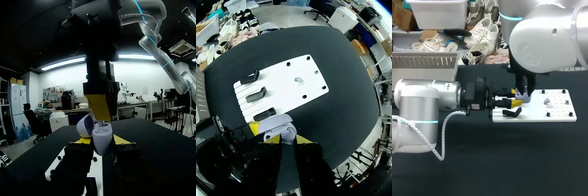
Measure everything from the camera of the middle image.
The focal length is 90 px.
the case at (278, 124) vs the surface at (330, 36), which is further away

the surface at (330, 36)

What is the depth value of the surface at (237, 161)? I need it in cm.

9.7 centimetres

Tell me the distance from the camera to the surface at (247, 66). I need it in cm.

26.2 centimetres

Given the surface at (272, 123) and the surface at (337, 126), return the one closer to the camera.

the surface at (272, 123)

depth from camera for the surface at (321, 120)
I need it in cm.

28.3 centimetres

